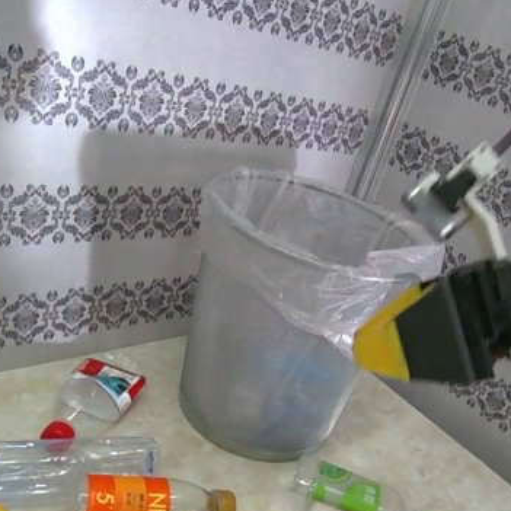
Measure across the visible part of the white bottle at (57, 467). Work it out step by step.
Actual span: about 6.0 cm
Opposite edges: (57, 440), (59, 503)
Span in the image = sqrt((59 - 57)^2 + (503 - 440)^2) = 63 px
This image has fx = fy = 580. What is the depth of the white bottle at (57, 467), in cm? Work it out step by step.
Depth = focal length * actual span / span in the image = 580 * 6.0 / 63 = 55.2 cm
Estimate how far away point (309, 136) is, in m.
0.827
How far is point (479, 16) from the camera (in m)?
0.778
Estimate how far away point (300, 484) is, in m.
0.622
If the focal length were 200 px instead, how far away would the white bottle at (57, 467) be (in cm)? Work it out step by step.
Depth = focal length * actual span / span in the image = 200 * 6.0 / 63 = 19.0 cm
